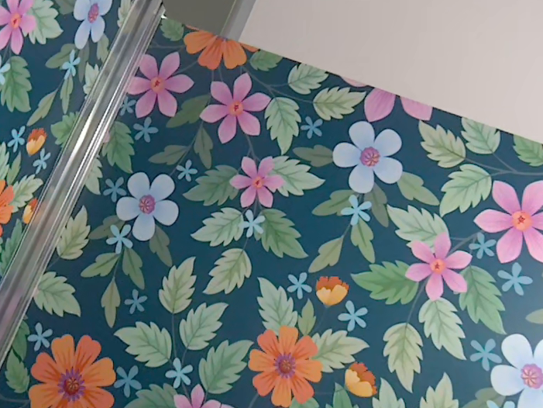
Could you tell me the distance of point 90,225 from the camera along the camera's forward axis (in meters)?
0.701

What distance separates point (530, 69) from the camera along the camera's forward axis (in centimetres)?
78.8

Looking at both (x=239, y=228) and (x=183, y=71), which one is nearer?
(x=239, y=228)

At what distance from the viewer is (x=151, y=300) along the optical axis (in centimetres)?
67.7

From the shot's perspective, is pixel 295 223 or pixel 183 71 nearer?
pixel 295 223

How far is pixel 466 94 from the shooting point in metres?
0.781

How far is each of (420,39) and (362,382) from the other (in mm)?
466

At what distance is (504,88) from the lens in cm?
78.3

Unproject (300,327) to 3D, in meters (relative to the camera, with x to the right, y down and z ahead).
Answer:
(0.030, 0.143, 0.660)

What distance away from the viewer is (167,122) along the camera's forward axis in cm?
72.0

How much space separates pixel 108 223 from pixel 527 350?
1.770ft

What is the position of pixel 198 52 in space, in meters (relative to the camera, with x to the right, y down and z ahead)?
(-0.110, -0.206, 0.736)

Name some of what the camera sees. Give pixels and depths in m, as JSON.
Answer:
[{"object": "floral wall", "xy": [387, 312], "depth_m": 0.657}]

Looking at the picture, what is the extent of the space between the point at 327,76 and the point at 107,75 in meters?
0.309

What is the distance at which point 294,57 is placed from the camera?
0.783 m

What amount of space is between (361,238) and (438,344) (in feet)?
0.476

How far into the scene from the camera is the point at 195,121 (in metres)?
0.717
